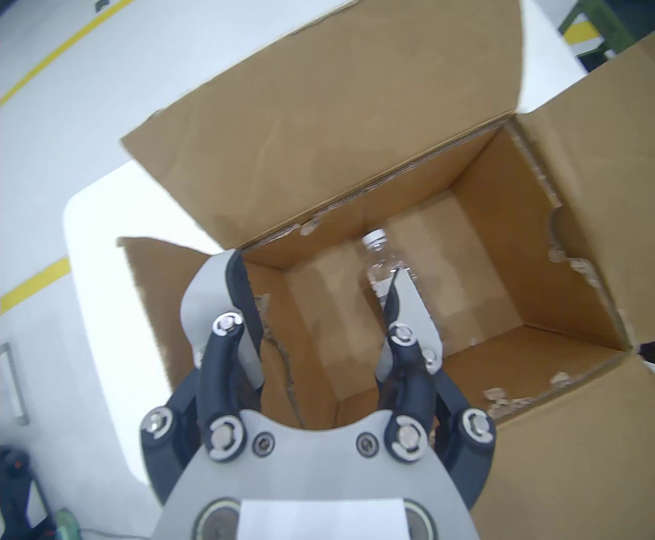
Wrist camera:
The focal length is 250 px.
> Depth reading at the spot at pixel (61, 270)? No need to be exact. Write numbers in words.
One thousand one hundred eighty-six millimetres
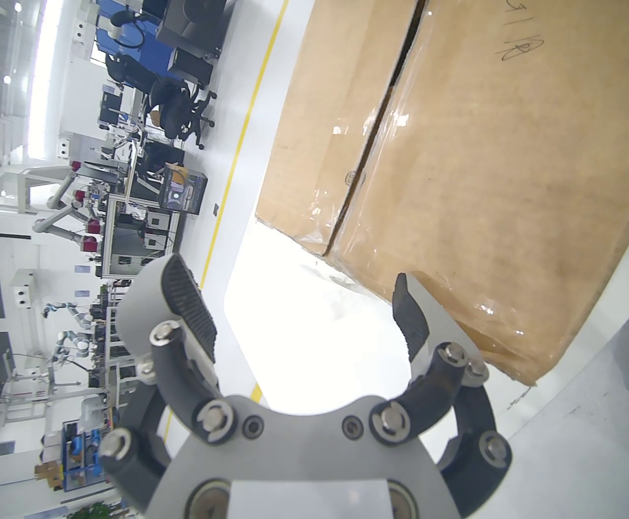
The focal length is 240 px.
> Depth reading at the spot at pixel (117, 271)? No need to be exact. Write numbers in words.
Three thousand fifty-five millimetres
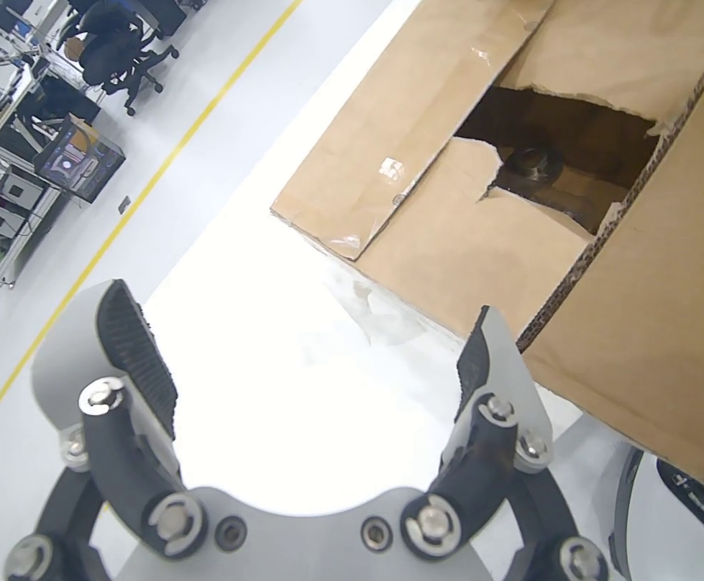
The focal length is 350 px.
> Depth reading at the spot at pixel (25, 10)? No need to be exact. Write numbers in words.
Three thousand two hundred seventy-nine millimetres
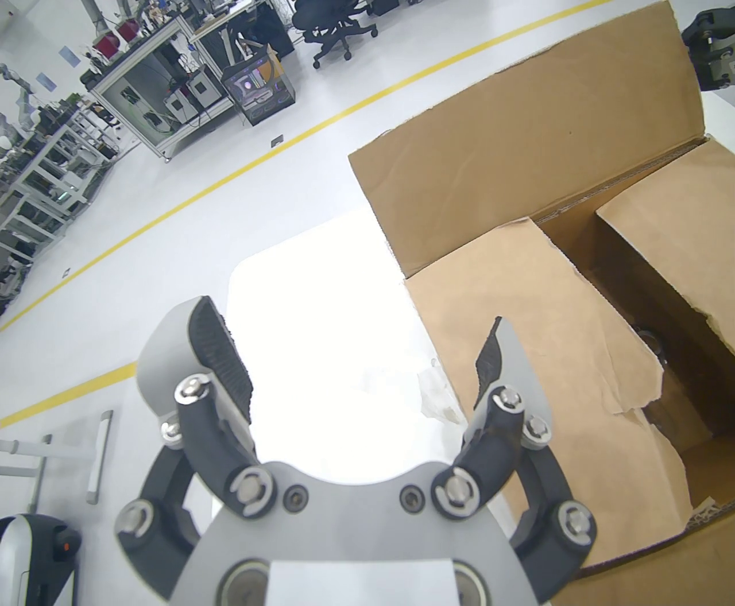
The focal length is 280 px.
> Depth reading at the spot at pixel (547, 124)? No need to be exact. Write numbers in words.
Two hundred ten millimetres
